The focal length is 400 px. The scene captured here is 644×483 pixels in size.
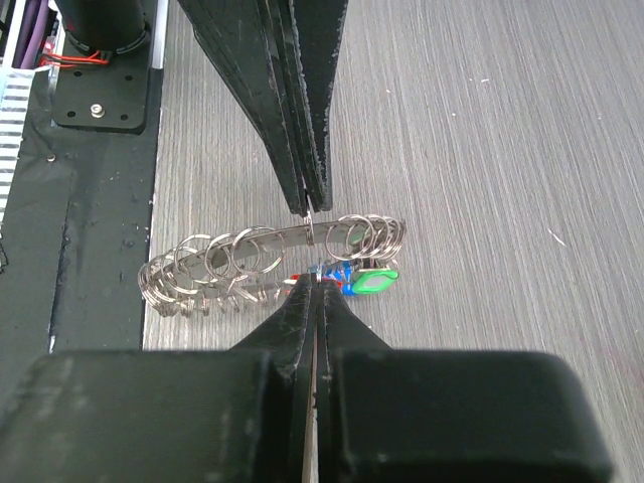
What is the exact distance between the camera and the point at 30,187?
0.987ft

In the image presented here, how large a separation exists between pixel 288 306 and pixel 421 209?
27.3 cm

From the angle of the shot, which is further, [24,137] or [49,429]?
[24,137]

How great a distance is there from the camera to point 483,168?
15.37 inches

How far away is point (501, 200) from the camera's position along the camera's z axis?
38.2 cm

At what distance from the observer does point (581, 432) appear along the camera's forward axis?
30 mm

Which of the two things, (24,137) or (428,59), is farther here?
(428,59)

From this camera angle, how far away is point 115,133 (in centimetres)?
33.0

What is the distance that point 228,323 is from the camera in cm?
29.9

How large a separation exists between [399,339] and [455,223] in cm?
12.1

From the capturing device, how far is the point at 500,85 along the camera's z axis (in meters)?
0.432

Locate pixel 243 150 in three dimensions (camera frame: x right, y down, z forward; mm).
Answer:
(-71, -80, 348)

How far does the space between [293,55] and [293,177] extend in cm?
3.9

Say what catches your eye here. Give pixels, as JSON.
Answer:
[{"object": "green key", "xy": [377, 280]}, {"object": "blue key", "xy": [337, 274]}]

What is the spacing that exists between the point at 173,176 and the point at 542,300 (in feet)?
1.127

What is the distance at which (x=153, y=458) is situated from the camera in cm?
2.9

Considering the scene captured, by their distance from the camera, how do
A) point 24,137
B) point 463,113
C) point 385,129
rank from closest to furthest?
point 24,137
point 385,129
point 463,113

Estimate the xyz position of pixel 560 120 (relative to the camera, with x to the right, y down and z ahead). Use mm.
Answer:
(263, -134, 433)
